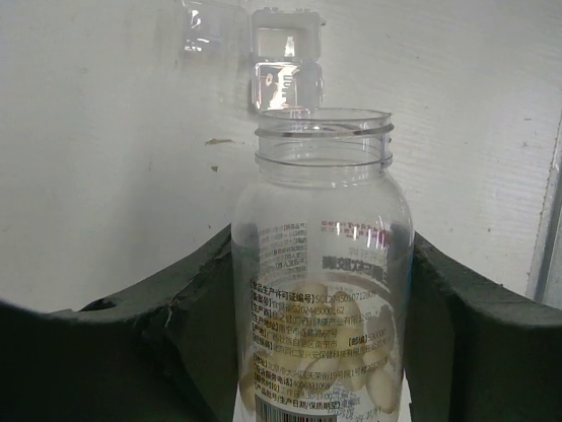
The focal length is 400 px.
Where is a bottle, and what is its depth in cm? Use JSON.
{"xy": [324, 231], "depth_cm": 9.2}
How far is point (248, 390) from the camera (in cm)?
10.8
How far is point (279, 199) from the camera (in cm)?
9.5
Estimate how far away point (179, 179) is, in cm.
23.6
